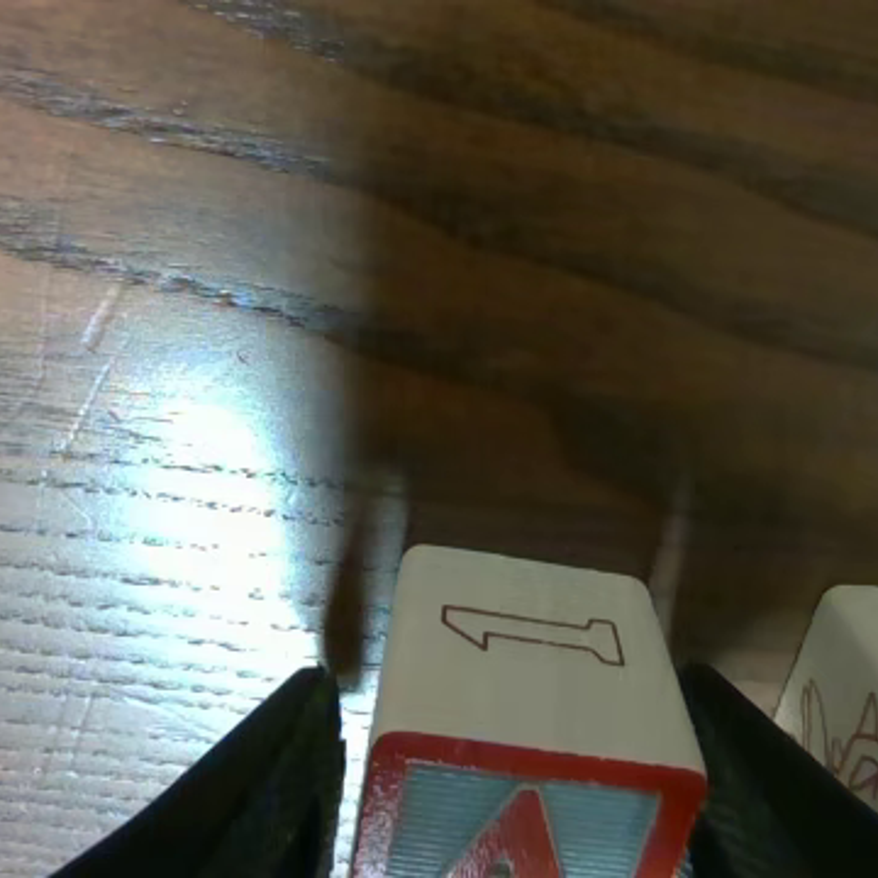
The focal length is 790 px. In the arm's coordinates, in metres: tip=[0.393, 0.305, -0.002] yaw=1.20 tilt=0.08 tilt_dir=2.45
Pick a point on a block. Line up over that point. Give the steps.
Block: at (535, 771)
Going straight down, the gripper lands at: (490, 687)
Gap right in the picture ≈ 0.003 m
Gap up in the picture ≈ 0.016 m, after correcting for the viewing angle (in raw pixels, the point is below the landing spot)
Picture right, in the arm's axes = (cos(yaw), sin(yaw)) = (cos(1.20), sin(1.20)) = (0.362, 0.932)
Picture up, in the arm's axes = (-sin(yaw), cos(yaw)) = (-0.932, 0.362)
Move = gap right · picture right + gap up · picture up = 0.003 · (0.362, 0.932) + 0.016 · (-0.932, 0.362) = (-0.014, 0.009) m
New position = tip + move = (0.393, 0.305) + (-0.014, 0.009) = (0.379, 0.314) m
Length of the move = √((-0.014)² + 0.009²) = 0.017 m
Already lined up (within 0.02 m)? 0.017 < 0.02, so yes
